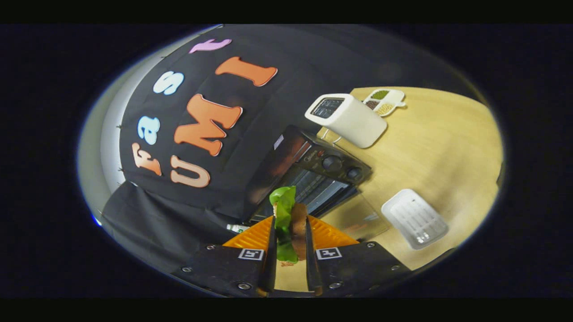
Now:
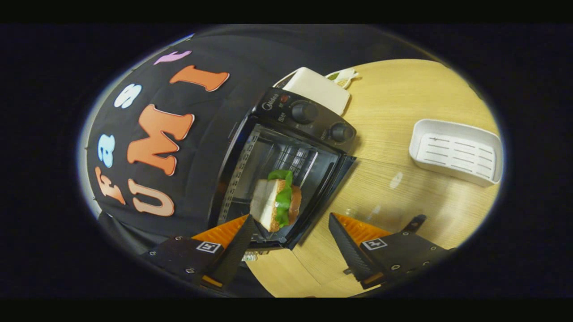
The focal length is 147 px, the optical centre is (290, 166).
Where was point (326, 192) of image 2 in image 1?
[333, 205]
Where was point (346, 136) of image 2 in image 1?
[357, 177]
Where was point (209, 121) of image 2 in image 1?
[255, 114]
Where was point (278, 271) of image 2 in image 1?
hidden
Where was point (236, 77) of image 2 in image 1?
[284, 74]
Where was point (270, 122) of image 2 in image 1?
[307, 167]
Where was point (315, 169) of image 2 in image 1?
[331, 189]
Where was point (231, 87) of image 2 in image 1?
[279, 83]
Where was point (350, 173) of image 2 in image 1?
[354, 196]
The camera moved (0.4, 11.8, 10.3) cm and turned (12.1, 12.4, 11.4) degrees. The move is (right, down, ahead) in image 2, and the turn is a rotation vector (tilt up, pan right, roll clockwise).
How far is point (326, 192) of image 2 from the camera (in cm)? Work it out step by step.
Same point in image 1: (333, 205)
Lens distortion: too large to triangulate
Depth ≈ 23.4 cm
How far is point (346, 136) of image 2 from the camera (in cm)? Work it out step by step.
Same point in image 1: (357, 177)
Lens distortion: too large to triangulate
Depth ≈ 19.8 cm
